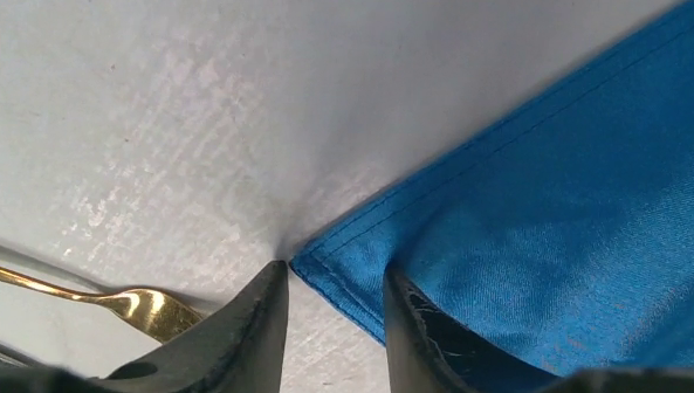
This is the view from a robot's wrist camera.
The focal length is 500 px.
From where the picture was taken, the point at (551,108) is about 11.5cm away.
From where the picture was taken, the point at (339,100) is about 11.6cm away.
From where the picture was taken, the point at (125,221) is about 14.0cm away.
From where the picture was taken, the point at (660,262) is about 14.4cm away.
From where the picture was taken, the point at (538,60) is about 10.9cm away.
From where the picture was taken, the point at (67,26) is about 10.7cm away.
